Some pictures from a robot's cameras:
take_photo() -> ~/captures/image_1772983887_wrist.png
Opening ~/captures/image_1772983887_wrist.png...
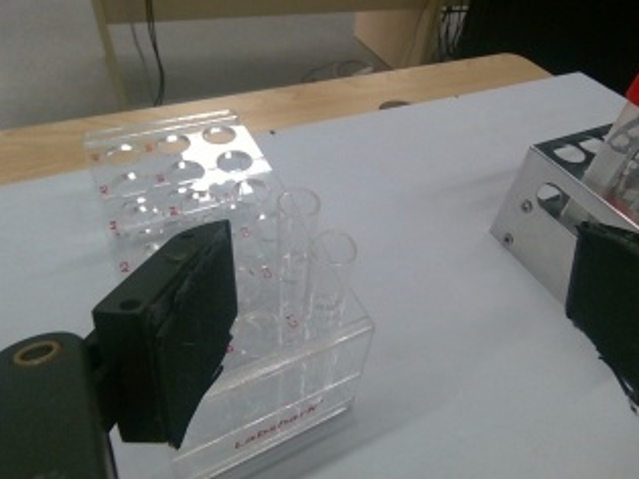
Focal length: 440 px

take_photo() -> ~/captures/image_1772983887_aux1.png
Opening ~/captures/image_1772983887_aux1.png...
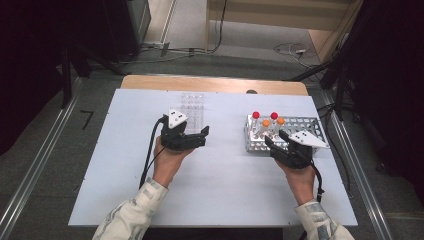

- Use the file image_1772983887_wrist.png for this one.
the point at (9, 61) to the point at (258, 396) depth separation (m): 1.641
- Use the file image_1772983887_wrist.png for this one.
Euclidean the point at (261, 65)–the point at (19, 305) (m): 1.896
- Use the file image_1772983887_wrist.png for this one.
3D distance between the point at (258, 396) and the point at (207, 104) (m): 0.336
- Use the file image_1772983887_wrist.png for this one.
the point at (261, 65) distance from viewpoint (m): 1.960
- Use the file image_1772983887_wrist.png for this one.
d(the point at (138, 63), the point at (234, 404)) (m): 1.966
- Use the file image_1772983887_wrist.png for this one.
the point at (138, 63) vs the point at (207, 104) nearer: point at (207, 104)
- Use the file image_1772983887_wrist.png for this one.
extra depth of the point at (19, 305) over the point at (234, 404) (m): 0.082
